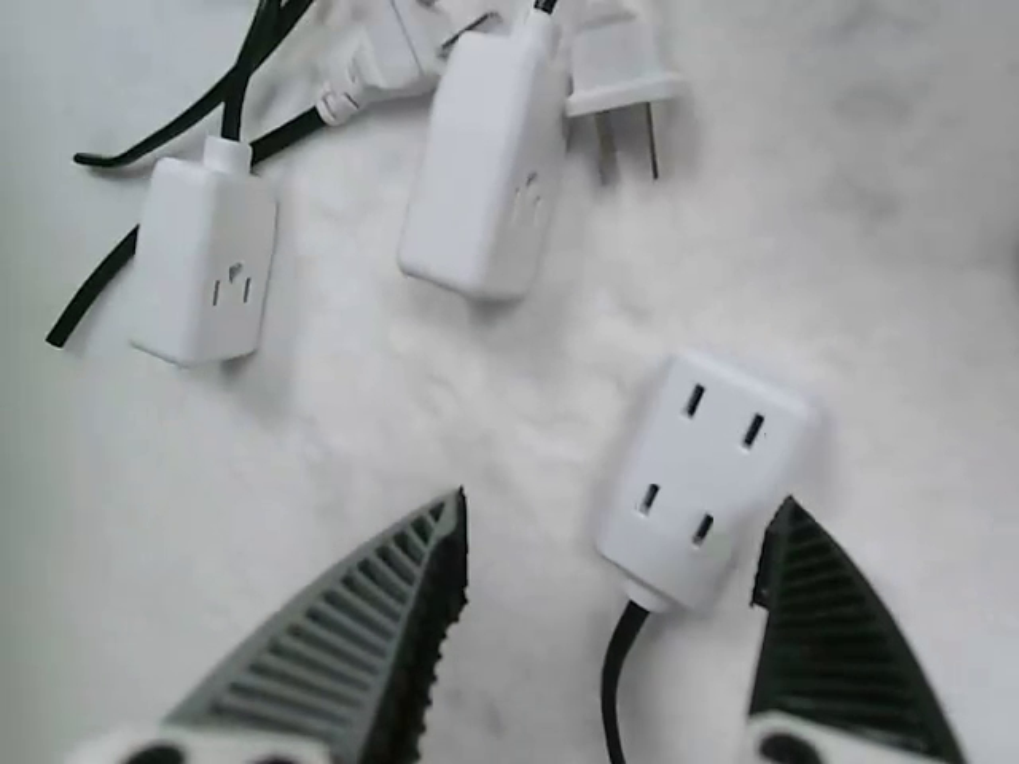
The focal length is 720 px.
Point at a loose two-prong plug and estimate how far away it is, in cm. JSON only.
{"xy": [621, 77], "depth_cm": 13.7}
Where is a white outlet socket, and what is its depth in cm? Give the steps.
Position in the image: (701, 475)
Opposite edges: (647, 586), (751, 377)
Apparent size = √((751 - 647)² + (586 - 377)²) = 233 px
True size ≈ 4.9 cm
Depth = focal length × true size / apparent size = 720 × 4.9 / 233 = 15.1 cm
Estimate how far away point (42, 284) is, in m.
0.204
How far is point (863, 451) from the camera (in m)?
0.134
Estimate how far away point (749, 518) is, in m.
0.143
